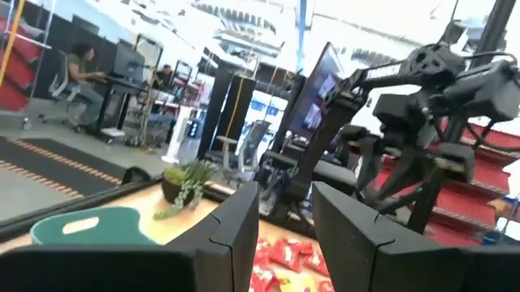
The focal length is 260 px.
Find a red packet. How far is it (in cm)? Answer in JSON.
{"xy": [284, 254], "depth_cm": 57.0}
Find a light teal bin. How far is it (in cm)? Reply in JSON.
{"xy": [116, 230], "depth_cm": 39.2}
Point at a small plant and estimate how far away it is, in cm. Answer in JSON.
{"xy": [188, 175], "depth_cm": 67.4}
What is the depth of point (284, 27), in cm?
434.8
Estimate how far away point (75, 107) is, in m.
3.914
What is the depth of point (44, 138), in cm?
335.6
